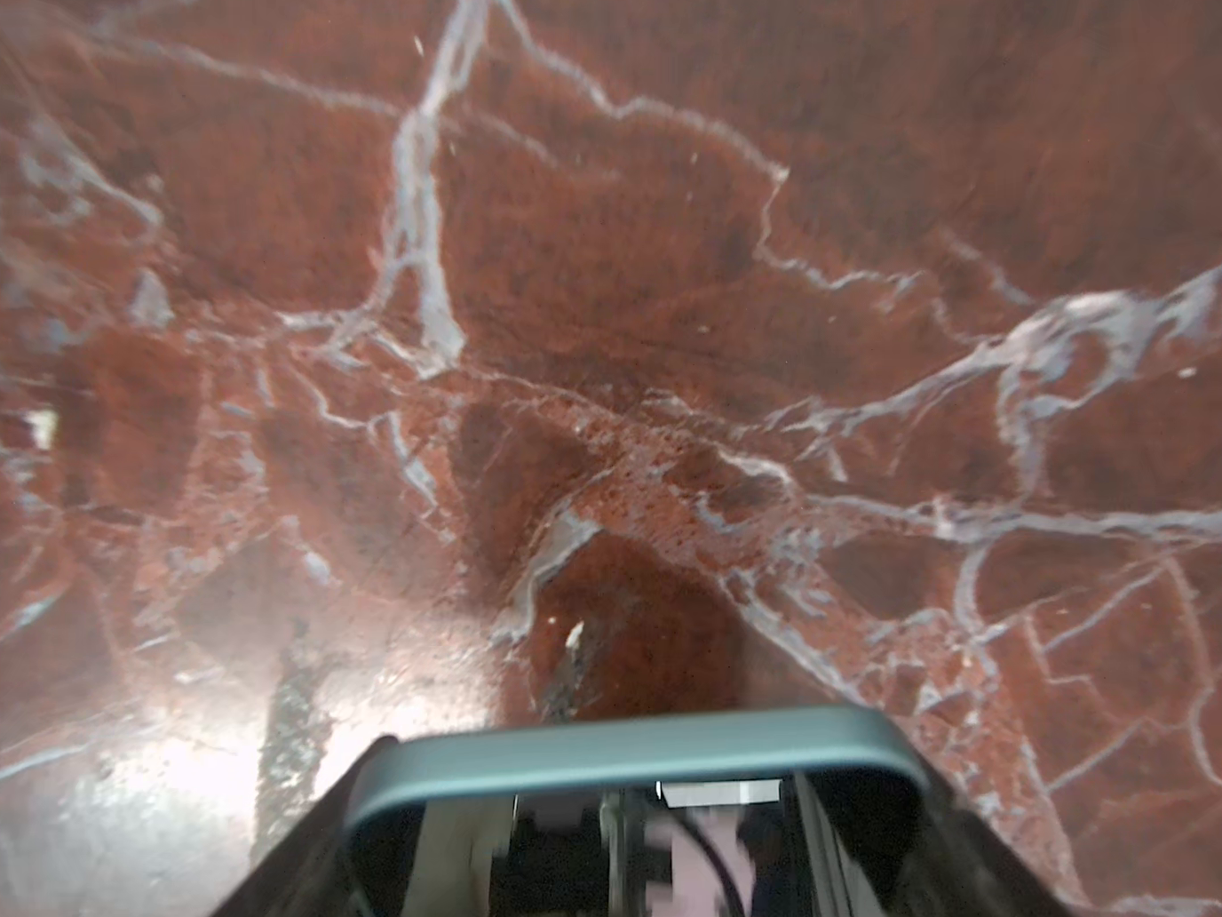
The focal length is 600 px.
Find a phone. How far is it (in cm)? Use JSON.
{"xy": [835, 824], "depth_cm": 8.5}
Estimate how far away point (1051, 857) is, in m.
0.140
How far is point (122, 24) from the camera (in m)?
0.098
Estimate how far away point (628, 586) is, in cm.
12.0
